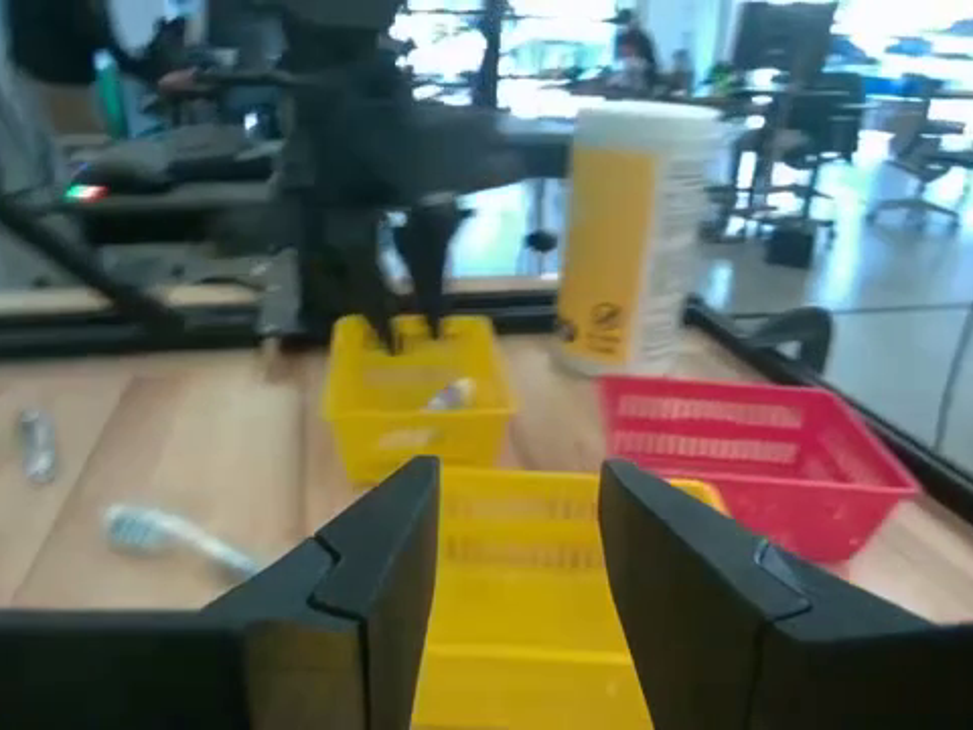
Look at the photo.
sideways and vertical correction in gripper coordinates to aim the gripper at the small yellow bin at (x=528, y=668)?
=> right 0.3 in; down 4.4 in
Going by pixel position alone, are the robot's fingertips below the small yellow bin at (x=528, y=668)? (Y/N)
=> N
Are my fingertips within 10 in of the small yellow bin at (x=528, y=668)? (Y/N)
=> Y
